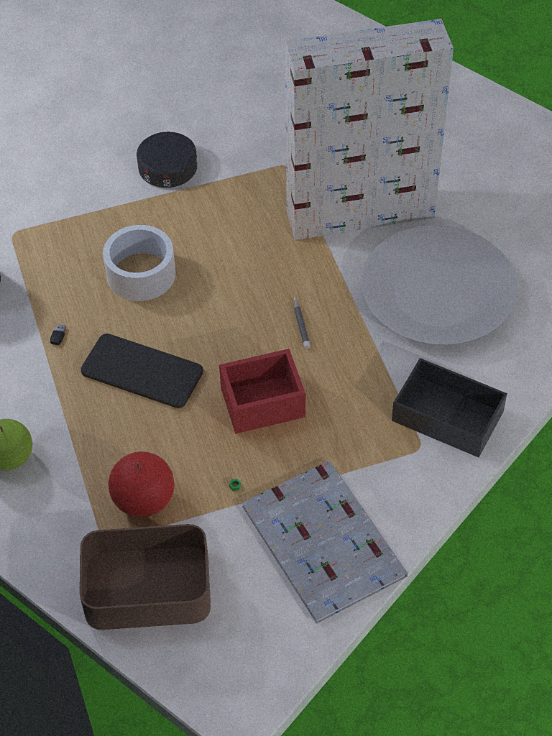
For this image, determine the depth of the spot at pixel column 328, row 498. Give it in m. Leave out the unit.
Answer: 1.72
The pen @ column 301, row 325 to the bin @ column 262, row 391, how far? Give it in m. Leave out the unit.
Answer: 0.11
Need depth of the box @ column 365, row 126 from the camera. Give it in m. Leave out the unit.
Answer: 1.83
